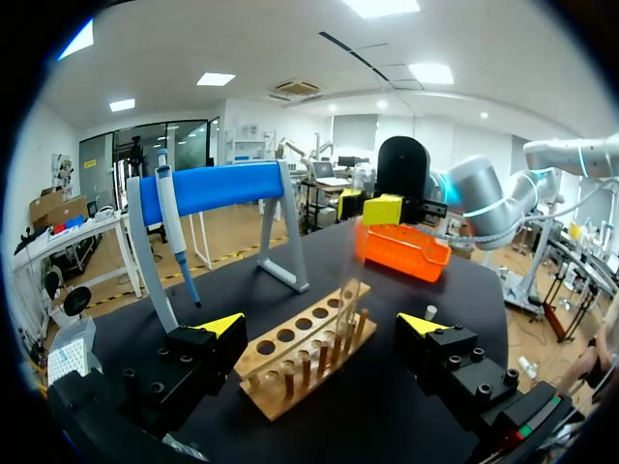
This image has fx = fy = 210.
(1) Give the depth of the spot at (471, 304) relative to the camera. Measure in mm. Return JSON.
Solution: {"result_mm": 399}
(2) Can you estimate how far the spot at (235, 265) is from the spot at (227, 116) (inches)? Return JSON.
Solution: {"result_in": 184.6}
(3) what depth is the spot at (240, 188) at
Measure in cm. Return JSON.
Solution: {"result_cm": 31.7}
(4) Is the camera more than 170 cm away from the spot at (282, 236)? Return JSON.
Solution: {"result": true}
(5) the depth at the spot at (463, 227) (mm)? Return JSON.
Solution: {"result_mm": 3161}
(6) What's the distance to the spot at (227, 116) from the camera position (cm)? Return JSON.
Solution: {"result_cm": 368.3}
